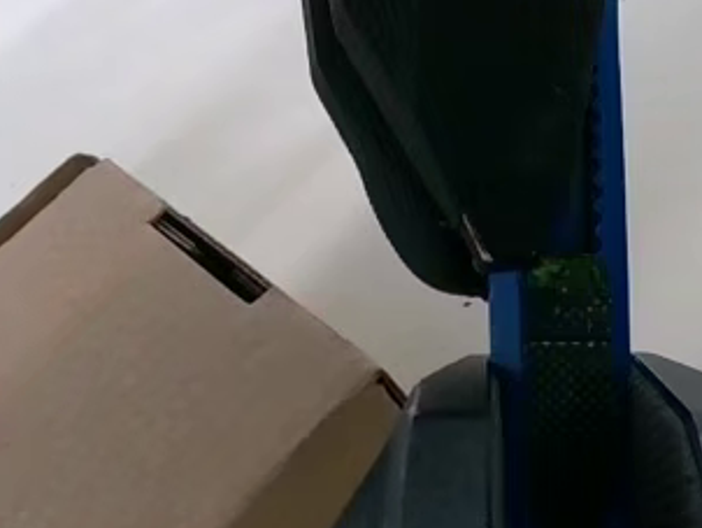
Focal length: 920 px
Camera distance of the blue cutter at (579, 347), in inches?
About 3.5 in from the camera.
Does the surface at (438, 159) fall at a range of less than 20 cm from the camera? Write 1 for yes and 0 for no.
1
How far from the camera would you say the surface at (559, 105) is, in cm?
About 8.8 cm from the camera.
